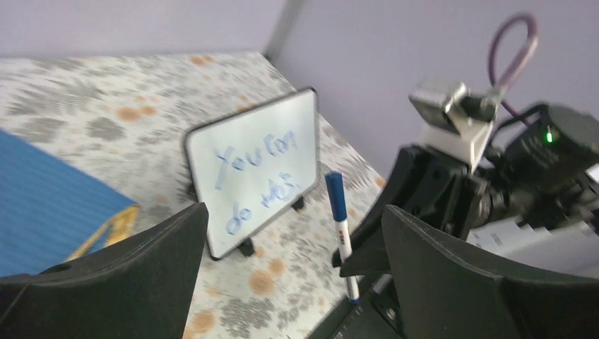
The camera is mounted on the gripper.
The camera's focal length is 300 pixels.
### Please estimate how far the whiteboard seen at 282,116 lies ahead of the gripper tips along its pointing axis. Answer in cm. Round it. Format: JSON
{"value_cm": 32}

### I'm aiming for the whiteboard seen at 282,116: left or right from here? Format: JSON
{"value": "left"}

